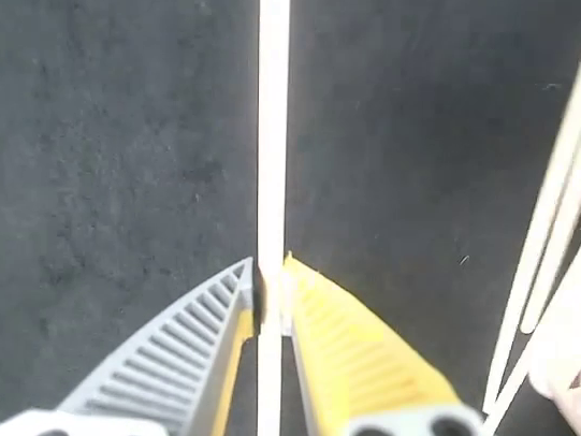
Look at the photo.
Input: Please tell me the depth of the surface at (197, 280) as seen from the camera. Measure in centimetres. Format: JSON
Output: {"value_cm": 23.5}
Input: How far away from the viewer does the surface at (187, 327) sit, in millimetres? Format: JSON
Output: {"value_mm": 106}
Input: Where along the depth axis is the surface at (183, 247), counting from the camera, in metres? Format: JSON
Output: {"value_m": 0.230}
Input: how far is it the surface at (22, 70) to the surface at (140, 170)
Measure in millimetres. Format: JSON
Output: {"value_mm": 64}
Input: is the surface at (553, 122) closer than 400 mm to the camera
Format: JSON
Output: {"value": true}
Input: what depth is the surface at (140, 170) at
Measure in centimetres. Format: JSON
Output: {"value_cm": 21.9}
